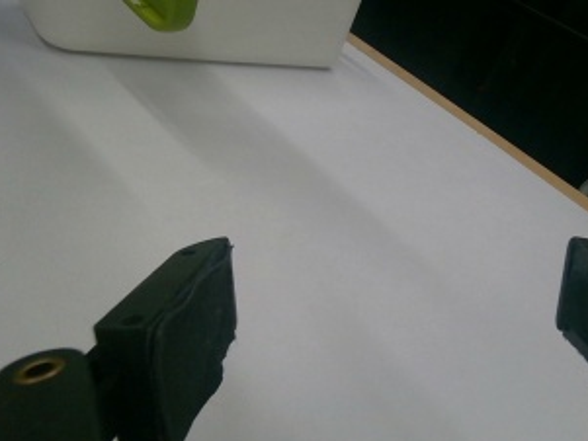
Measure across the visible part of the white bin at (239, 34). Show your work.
Actual span ≈ 25.4 cm
Edges: (38, 34), (346, 34)
Span in the image = 346 - 38 = 308 px
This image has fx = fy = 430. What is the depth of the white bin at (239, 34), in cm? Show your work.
Distance from the camera = focal length × actual span / span in the image = 430 × 25.4 / 308 = 35.5 cm
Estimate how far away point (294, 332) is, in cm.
19.1
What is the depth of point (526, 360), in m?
0.229
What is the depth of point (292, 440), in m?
0.156
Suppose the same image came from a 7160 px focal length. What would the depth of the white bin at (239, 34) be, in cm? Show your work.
Distance from the camera = focal length × actual span / span in the image = 7160 × 25.4 / 308 = 590.5 cm
